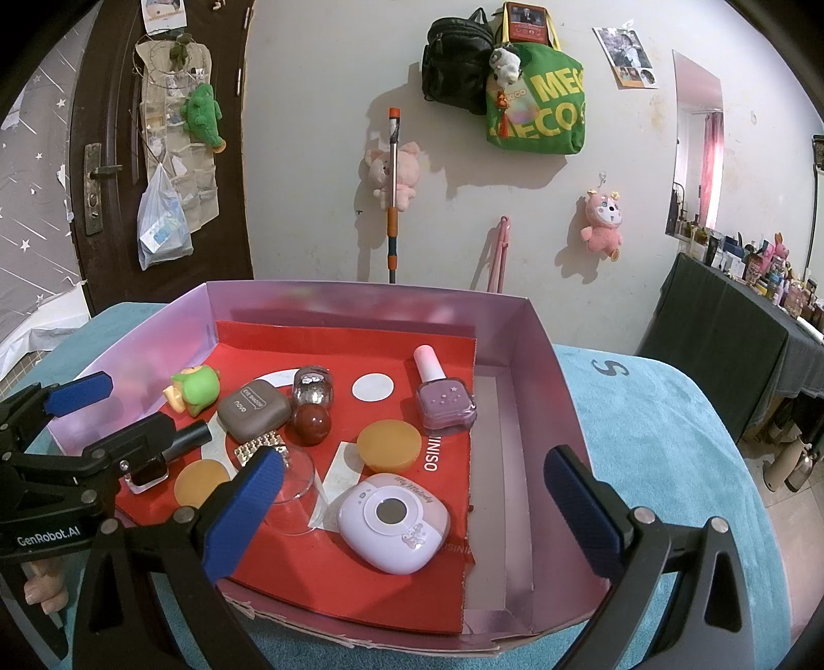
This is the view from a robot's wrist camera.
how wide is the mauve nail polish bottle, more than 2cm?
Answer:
yes
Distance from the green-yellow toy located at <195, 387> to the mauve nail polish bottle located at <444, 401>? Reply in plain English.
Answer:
18.1cm or so.
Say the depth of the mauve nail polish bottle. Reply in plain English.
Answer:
It's 20.1cm away.
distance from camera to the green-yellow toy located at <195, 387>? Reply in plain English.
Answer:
Its depth is about 19.3cm.
